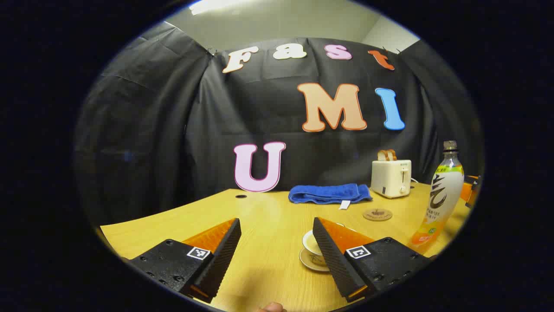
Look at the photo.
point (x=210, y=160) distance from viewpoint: 27.3 inches.
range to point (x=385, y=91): 20.4 inches.
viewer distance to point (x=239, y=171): 26.9 inches.
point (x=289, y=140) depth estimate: 25.8 inches.
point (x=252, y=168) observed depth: 26.9 inches.
